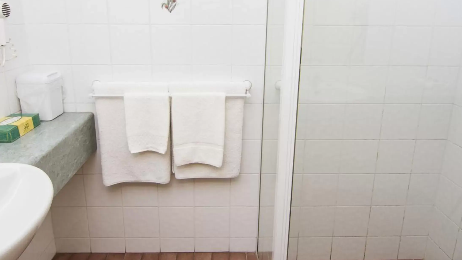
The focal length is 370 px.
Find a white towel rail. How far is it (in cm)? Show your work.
Pixel: (245, 95)
Edge pixels: (89, 94), (250, 89)
Apparent size = √((250 − 89)² + (94 − 89)²) = 161 px
Physical size ≈ 71.3 cm
Depth = focal length × physical size ÷ apparent size = 370 × 71.3 ÷ 161 = 163.9 cm
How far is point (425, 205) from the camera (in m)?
1.569
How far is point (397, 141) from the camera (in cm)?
153.2
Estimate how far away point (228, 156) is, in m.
1.702
